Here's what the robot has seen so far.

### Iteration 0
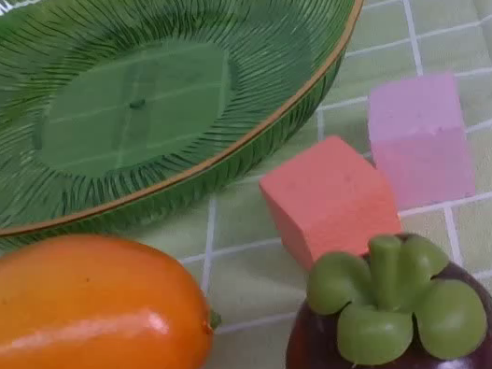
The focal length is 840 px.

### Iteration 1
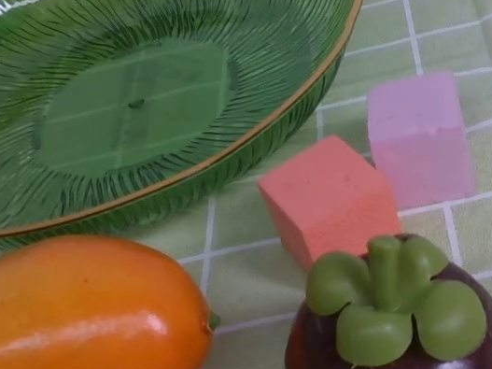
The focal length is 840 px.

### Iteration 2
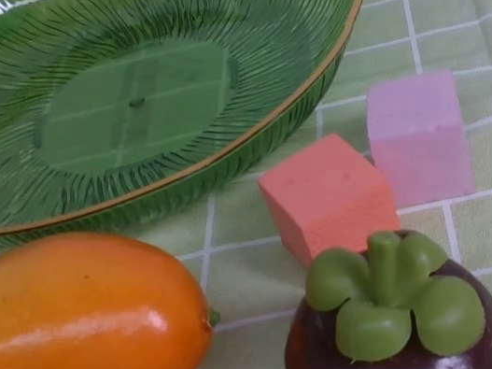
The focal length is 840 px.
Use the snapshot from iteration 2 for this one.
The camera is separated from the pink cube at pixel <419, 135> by 30.2 cm.
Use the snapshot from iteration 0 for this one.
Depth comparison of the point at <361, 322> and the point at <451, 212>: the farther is the point at <451, 212>.
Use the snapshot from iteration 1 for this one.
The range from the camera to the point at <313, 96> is 35.7 cm.
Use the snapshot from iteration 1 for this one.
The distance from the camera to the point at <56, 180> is 41.2 cm.
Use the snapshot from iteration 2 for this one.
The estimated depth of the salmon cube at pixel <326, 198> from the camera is 29.1 cm.
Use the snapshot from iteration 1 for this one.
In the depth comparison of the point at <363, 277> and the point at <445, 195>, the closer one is the point at <363, 277>.
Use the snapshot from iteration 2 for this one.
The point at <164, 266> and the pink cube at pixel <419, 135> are 10.1 cm apart.
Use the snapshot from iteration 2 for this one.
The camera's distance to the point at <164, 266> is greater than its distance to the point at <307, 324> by 6.0 cm.
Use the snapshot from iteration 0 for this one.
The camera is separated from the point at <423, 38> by 40.8 cm.
